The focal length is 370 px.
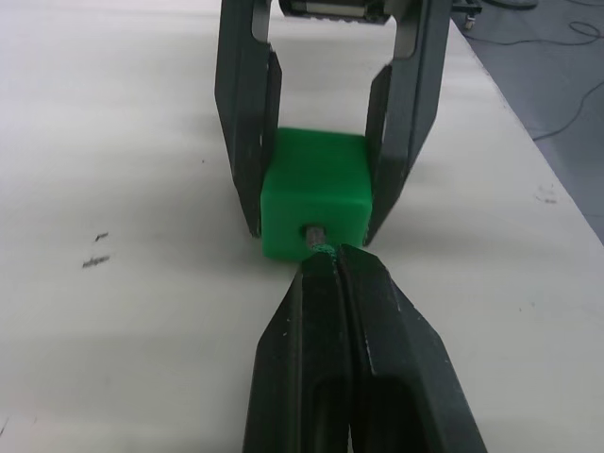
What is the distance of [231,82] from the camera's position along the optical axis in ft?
0.316

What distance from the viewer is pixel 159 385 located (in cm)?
8.9

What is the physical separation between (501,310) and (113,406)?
0.105 m

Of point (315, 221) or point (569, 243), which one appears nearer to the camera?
point (315, 221)

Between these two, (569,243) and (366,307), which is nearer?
(366,307)

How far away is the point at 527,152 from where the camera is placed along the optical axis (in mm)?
159

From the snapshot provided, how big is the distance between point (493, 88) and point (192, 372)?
198mm

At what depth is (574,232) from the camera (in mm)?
129

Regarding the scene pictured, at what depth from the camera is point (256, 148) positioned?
97 mm

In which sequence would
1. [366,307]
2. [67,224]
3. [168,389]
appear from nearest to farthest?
[366,307] → [168,389] → [67,224]

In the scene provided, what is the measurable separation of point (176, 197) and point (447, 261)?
0.308 feet

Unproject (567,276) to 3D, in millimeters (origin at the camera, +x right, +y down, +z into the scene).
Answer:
(84, 16, 117)

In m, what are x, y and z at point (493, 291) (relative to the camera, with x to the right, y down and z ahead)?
(0.057, 0.020, 0.111)

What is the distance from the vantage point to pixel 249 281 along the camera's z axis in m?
0.109

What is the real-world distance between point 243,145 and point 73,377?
71mm

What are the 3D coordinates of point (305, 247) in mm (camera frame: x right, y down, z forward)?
(1, 6, 106)

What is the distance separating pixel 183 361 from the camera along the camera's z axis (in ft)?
0.305

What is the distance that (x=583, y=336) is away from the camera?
0.103 m

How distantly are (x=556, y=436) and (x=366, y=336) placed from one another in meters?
0.062

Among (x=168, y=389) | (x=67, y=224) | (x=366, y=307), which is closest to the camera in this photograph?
(x=366, y=307)

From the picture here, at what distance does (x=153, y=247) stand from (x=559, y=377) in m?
0.119

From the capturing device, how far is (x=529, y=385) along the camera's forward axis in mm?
93
